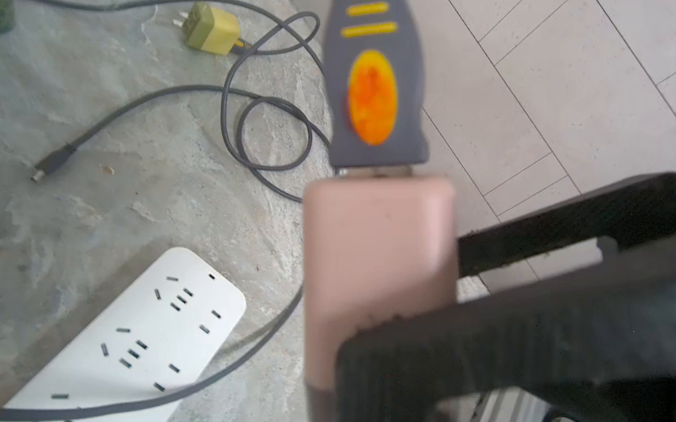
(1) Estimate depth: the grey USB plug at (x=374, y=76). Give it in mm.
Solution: It's roughly 77 millimetres from the lens.
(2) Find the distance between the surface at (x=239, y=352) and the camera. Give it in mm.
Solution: It's about 316 millimetres away.
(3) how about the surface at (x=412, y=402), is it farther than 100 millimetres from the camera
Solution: No
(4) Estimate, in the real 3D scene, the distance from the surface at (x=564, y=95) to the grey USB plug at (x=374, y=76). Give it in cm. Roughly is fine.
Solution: Best guess: 46 centimetres.
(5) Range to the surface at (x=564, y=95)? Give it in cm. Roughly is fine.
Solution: The camera is 43 centimetres from the surface at (x=564, y=95).
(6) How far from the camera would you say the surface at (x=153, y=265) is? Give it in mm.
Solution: 285 millimetres or so.
